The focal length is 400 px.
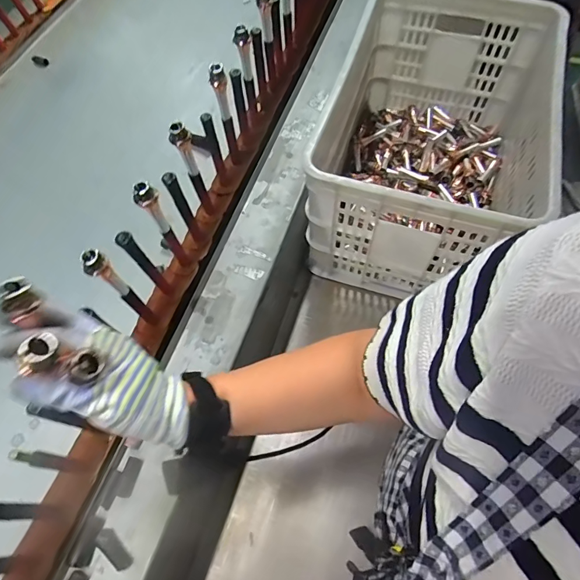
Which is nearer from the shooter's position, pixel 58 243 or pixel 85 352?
pixel 85 352

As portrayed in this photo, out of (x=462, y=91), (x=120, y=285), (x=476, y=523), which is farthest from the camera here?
(x=462, y=91)

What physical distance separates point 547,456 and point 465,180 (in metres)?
0.785

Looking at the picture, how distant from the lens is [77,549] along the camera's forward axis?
46.2 cm

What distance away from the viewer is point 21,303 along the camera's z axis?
11.48 inches

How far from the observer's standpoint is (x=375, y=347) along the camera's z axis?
34.9 centimetres

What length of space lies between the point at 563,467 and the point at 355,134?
3.120 ft

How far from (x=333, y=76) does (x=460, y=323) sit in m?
0.847

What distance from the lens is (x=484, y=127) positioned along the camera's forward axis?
39.80 inches

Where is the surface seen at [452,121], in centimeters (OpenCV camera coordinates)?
(41.2, -42.7, 103.0)

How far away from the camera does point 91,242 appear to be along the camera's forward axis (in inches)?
28.38

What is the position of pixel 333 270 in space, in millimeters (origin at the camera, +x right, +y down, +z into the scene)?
(90, -40, 827)

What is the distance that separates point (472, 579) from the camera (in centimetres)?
22.0

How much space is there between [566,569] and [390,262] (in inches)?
22.38

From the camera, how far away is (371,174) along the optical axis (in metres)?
0.965

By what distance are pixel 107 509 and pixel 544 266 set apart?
0.537 meters

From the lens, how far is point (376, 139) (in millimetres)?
1001

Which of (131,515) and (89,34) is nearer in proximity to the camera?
(131,515)

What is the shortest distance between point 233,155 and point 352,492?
23.92 inches

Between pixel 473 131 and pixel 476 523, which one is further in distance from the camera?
pixel 473 131

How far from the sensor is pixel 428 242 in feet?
2.078

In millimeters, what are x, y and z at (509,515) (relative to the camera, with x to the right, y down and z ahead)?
(114, 117, 205)

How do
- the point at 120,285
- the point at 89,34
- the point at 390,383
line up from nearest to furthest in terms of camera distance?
the point at 390,383
the point at 120,285
the point at 89,34
